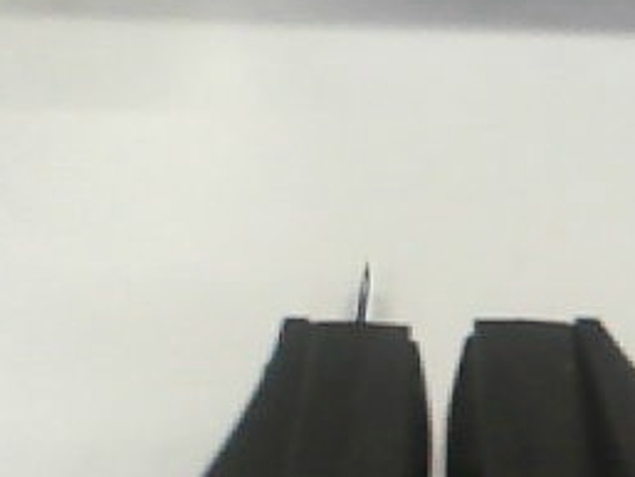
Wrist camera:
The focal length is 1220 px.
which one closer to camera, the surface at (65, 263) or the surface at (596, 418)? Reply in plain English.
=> The surface at (596, 418) is nearer the lens.
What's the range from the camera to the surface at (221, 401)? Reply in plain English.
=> The depth is 17.6 inches.
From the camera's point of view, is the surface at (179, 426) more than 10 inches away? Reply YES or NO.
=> YES
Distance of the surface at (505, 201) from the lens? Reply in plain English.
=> Its depth is about 20.3 inches.
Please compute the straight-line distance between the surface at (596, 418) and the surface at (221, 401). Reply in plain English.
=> Looks like 14.0 inches.
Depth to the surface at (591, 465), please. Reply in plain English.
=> Around 3.7 inches.
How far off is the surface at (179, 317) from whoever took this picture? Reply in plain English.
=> That's 19.0 inches.
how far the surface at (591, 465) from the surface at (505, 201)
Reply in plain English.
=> It's about 16.8 inches.
